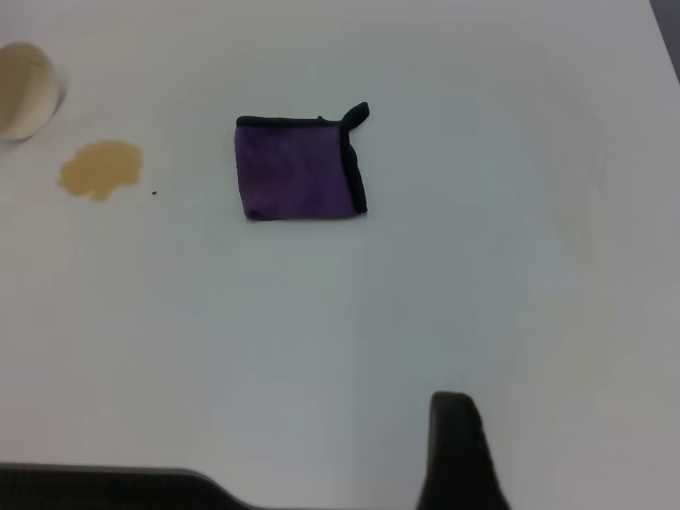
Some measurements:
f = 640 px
How broad is the stain located at (99,171)? Measure in metres.
Close to 0.075 metres.

In three-dimensional space, how far apart are the rag located at (299,171) and the stain located at (99,171)? Measure in metres.
I'd say 0.186 metres.

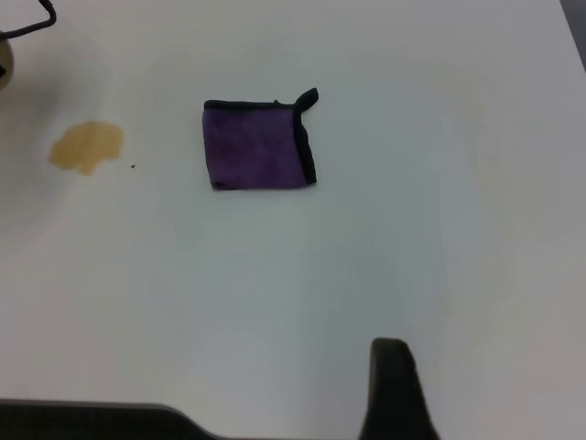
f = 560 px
In three-dimensional space, how far apart are the stain located at (85,148) and the rag located at (259,148)? Measure in metres.
I'd say 0.188 metres.

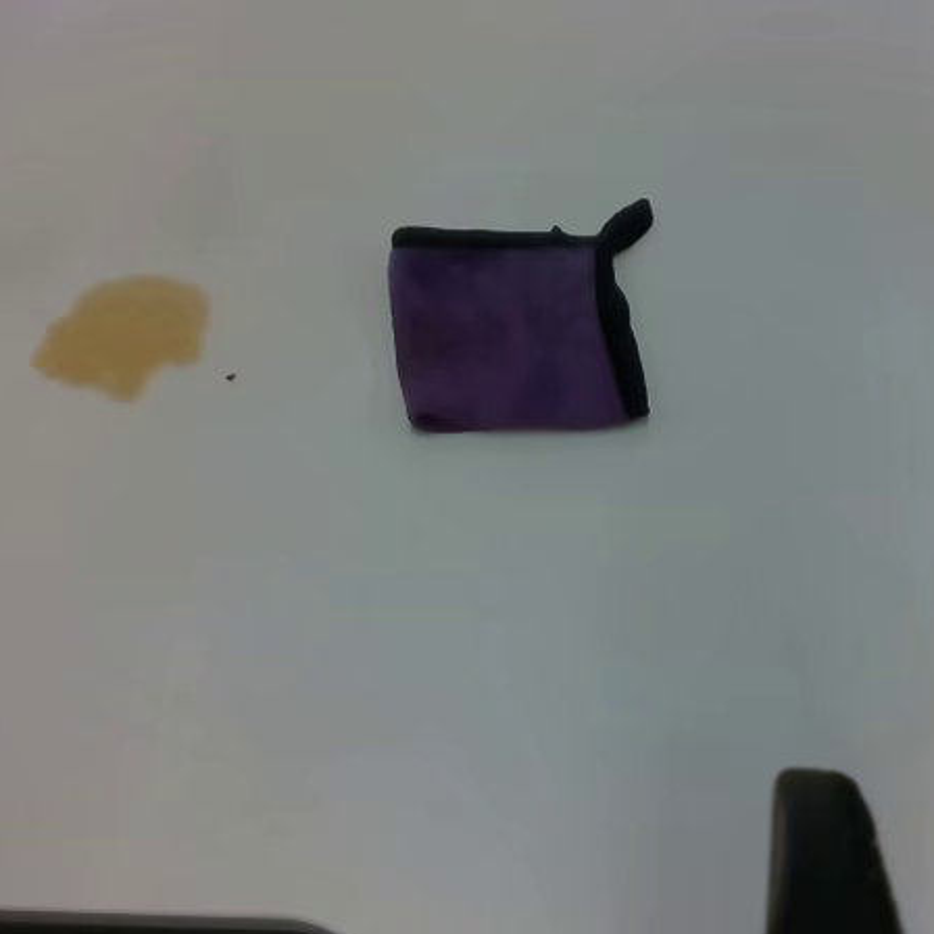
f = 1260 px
In three-dimensional space, how far apart are the stain located at (121,336) and the rag located at (515,336)? Measure in metres.
I'd say 0.187 metres.

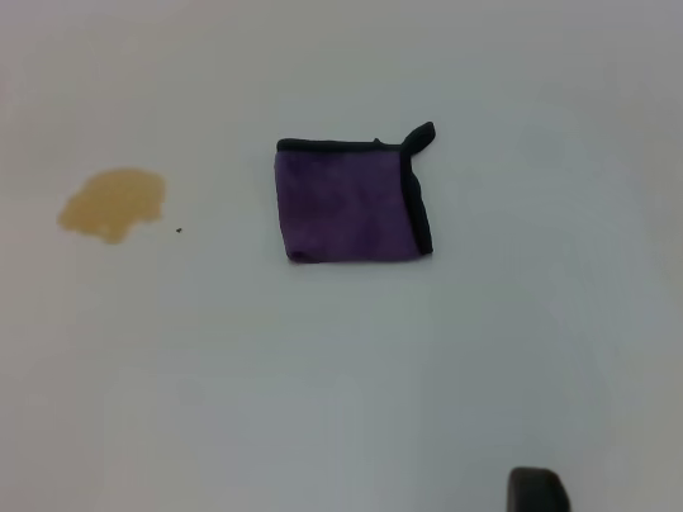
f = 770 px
In three-dimensional space, how far apart are the rag located at (349,202) and the stain located at (110,204)? Measure in metres.
I'd say 0.186 metres.

